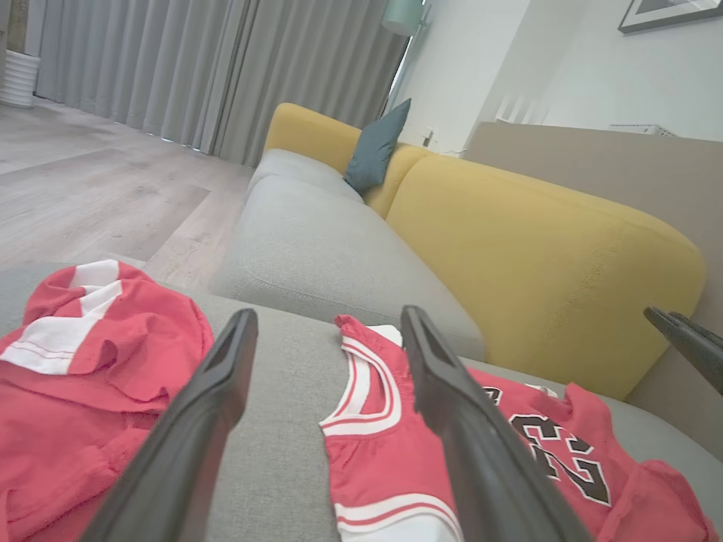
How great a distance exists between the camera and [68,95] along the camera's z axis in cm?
298.0

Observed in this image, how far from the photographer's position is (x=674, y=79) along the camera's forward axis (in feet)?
4.199

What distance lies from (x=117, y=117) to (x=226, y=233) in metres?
2.438

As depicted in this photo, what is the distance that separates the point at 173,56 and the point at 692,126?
11.580ft

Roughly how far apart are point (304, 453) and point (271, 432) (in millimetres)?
30

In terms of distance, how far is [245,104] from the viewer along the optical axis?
10.971ft

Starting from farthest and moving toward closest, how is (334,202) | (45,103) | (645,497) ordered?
(45,103) → (334,202) → (645,497)

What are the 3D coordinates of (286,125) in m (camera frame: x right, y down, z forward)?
(-0.555, -1.079, 2.731)

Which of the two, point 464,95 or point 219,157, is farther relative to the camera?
point 219,157

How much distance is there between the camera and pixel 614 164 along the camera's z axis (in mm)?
1083

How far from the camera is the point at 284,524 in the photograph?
0.712ft

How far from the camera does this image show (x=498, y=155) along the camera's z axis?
1648 millimetres

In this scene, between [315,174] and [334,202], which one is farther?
[315,174]

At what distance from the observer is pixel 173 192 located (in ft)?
6.411

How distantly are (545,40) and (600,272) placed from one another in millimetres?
1592

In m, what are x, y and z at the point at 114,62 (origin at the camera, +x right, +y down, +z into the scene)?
(-2.116, -1.805, 2.987)

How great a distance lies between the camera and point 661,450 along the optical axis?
51.6 cm

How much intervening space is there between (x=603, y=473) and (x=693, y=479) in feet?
0.775

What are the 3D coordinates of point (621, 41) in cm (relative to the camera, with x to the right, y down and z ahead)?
(102.8, -90.8, 153.6)

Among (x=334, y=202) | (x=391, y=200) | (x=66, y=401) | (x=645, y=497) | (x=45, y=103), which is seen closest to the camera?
(x=66, y=401)

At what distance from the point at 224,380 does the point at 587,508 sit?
1.239 ft

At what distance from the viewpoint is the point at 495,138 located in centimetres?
169.8
